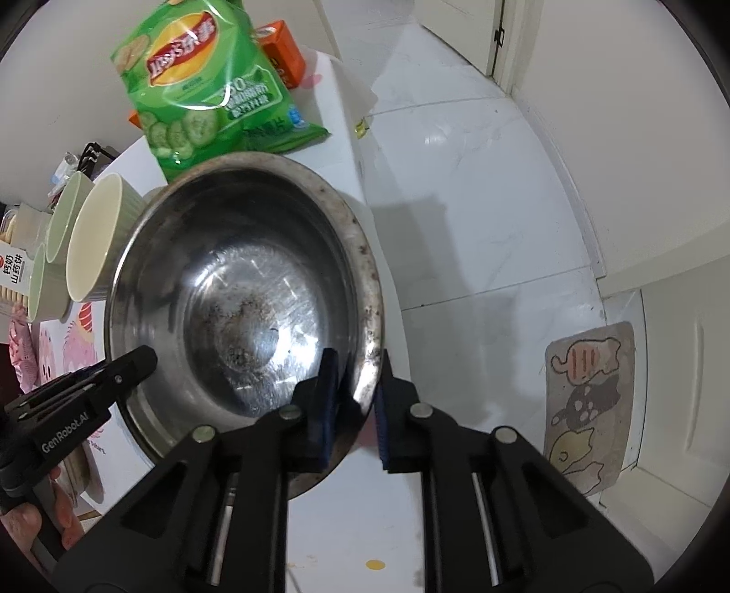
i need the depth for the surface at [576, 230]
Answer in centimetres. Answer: 77
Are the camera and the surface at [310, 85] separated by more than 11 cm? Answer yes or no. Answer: Yes.
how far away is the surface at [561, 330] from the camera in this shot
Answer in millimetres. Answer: 735
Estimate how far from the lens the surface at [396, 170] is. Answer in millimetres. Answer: 953
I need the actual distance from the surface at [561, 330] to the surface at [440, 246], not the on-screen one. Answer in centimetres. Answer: 51
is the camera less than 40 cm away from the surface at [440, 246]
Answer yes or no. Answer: No.
